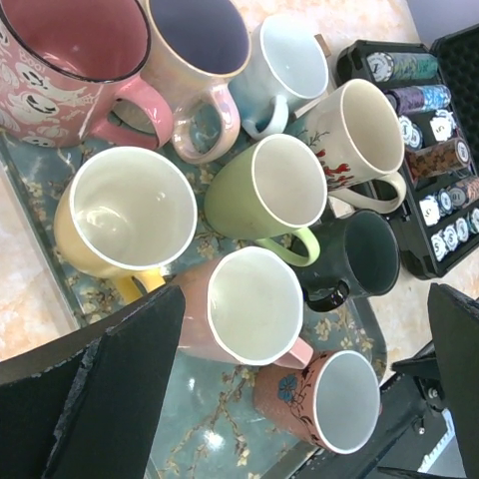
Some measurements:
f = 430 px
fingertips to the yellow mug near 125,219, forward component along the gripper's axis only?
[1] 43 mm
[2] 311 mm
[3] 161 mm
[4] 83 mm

[3] 161 mm

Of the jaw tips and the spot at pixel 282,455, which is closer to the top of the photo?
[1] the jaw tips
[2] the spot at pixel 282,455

[1] the jaw tips

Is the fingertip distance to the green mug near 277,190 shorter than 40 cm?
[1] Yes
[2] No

[1] Yes

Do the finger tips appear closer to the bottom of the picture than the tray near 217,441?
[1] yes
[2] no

[2] no

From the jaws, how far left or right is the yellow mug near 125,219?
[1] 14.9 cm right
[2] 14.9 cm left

[2] 14.9 cm left

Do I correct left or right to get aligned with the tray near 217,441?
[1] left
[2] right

[1] left

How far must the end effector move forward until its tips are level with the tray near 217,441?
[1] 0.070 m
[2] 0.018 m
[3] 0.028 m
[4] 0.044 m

[3] 0.028 m

